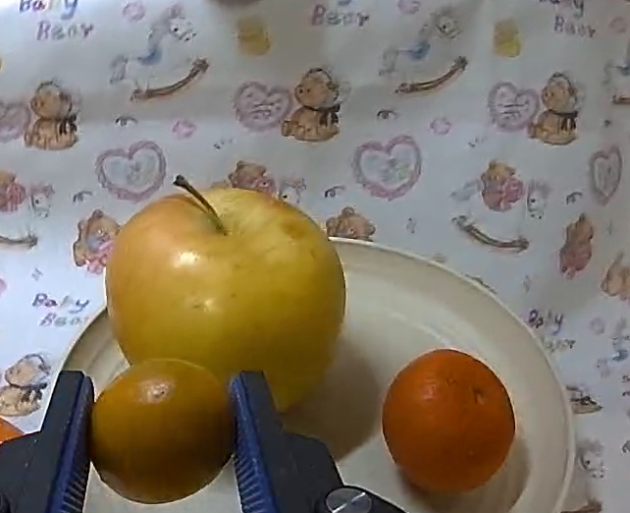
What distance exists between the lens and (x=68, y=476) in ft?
0.265

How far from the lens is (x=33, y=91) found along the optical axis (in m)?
0.262

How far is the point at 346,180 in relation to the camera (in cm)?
30.8

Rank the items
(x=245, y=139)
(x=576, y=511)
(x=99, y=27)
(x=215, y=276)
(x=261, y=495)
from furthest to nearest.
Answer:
(x=245, y=139)
(x=99, y=27)
(x=576, y=511)
(x=215, y=276)
(x=261, y=495)

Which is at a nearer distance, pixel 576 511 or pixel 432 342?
pixel 576 511

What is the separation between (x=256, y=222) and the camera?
0.213 metres

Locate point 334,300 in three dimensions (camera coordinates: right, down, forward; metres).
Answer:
(0.007, 0.015, 0.208)

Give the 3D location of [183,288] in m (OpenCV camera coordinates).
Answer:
(-0.041, 0.010, 0.187)

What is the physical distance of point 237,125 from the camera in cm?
28.9

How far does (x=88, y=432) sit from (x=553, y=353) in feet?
0.886

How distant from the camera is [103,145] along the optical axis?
0.933 feet

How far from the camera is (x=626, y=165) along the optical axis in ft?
1.035

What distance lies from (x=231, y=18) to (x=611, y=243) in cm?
24.4

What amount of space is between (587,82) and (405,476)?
21.9cm

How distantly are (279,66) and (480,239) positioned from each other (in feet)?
0.435

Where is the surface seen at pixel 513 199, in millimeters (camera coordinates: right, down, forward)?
(104, -27, 300)

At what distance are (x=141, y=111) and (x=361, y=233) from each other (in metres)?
0.127

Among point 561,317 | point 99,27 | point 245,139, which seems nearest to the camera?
point 99,27

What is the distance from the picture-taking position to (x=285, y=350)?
0.632 ft

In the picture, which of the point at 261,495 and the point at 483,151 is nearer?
the point at 261,495

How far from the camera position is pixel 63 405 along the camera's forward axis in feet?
0.318

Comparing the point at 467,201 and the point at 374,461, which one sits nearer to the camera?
the point at 374,461

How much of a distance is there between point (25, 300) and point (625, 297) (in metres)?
0.341
